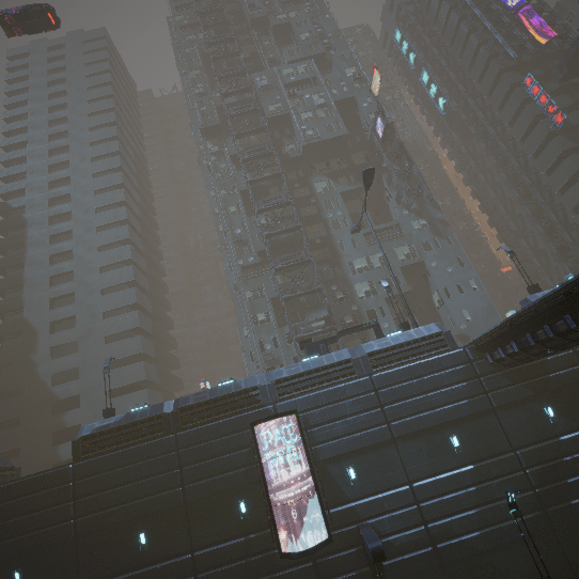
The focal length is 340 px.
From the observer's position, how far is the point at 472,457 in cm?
1843

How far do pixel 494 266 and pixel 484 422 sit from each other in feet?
181

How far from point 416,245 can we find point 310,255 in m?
12.9

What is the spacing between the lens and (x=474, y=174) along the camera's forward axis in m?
57.7

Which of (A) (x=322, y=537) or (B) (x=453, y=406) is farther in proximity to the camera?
(B) (x=453, y=406)

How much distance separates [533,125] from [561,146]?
5493 mm

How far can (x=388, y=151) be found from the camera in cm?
4596

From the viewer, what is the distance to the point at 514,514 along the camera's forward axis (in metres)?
13.3

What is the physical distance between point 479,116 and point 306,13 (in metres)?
32.0

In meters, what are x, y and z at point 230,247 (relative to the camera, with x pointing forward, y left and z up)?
(41.16, 7.14, 4.98)

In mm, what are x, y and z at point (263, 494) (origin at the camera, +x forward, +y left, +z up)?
(18045, 1421, -11044)

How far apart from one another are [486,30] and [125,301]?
6169cm

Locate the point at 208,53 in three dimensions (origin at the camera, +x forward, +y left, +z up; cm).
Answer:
(5150, 1192, 3460)

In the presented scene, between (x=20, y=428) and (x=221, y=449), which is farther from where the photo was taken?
(x=20, y=428)

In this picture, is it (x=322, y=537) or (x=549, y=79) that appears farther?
(x=549, y=79)

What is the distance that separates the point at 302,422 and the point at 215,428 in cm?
510

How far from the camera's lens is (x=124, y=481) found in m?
18.7

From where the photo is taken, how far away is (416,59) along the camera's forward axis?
199 feet

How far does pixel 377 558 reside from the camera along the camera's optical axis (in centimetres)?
1379

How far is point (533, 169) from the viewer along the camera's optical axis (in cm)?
4513

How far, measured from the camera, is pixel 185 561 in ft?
55.9

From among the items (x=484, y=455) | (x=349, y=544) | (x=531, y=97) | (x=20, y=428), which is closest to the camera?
(x=349, y=544)

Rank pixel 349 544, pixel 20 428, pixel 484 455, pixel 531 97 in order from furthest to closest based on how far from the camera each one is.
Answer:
1. pixel 531 97
2. pixel 20 428
3. pixel 484 455
4. pixel 349 544
